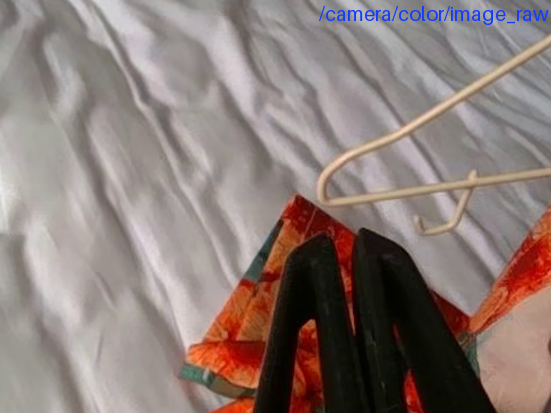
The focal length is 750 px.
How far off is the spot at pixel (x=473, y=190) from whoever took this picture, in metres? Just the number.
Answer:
0.592
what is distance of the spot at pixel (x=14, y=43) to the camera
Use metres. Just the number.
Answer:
0.492
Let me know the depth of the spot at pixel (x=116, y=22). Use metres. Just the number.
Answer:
0.542
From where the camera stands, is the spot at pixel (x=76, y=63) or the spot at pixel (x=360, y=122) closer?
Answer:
spot at pixel (x=76, y=63)
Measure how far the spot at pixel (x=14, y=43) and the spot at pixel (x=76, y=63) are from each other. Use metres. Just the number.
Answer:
0.040
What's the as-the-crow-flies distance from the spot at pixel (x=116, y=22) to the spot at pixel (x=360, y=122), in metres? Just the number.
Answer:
0.193
